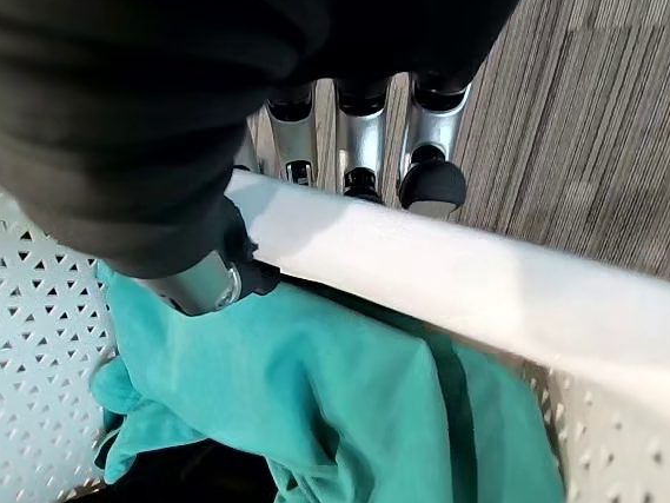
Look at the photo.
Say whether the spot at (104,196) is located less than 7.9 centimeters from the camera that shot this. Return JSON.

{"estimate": true}

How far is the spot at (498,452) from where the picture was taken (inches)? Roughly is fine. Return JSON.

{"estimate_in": 5}

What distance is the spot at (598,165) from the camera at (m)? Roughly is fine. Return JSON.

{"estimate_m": 0.60}

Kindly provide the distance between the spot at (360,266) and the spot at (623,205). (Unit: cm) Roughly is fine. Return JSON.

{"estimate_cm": 66}

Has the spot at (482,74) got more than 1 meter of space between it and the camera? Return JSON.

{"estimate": false}

